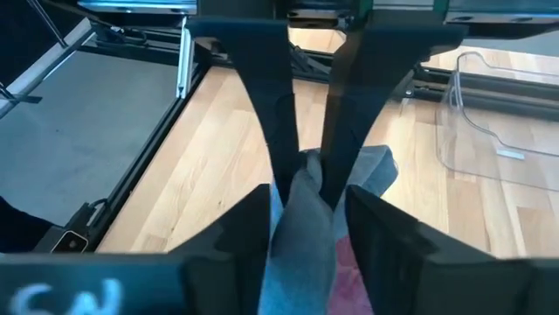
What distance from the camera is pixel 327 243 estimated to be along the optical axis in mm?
98

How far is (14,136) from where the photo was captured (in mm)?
1627

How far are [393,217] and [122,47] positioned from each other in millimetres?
740

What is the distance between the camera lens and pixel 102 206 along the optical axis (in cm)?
41.7

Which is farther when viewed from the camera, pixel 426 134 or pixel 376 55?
pixel 426 134

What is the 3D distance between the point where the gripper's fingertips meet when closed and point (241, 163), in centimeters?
36.5

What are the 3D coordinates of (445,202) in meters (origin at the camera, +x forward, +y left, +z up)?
(0.415, -0.243, -0.066)

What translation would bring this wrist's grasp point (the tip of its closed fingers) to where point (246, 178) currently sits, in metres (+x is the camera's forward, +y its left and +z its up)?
(0.342, 0.063, -0.014)

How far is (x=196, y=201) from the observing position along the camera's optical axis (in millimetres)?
429

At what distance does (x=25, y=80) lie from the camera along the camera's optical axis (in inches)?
72.41

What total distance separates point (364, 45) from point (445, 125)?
0.491 metres

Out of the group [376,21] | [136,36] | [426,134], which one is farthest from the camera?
[136,36]

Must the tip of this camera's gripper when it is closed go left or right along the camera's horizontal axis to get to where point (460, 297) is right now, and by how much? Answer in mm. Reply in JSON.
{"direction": "right", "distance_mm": 21}

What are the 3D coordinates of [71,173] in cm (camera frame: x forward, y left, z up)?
(146.3, 108.5, -8.3)

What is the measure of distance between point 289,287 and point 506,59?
71.6cm

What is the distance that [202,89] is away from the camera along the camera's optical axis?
0.574 m

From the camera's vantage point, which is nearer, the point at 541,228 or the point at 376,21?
the point at 376,21

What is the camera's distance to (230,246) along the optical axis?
0.062m

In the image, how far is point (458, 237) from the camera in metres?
0.384

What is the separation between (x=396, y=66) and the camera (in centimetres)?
8.6

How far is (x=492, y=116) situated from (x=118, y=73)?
2.112 m

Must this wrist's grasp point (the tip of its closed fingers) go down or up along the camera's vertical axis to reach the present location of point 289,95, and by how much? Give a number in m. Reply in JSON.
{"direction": "up", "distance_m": 0.039}

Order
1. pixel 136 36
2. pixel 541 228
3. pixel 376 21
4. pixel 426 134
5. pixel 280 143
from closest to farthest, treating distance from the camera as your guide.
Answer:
pixel 376 21 → pixel 280 143 → pixel 541 228 → pixel 426 134 → pixel 136 36

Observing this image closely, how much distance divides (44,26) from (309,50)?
2322 millimetres

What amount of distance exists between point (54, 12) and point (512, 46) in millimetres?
2717

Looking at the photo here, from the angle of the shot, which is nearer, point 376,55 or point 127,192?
point 376,55

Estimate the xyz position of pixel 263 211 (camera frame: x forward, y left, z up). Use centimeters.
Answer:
(9.0, 0.5, -1.7)
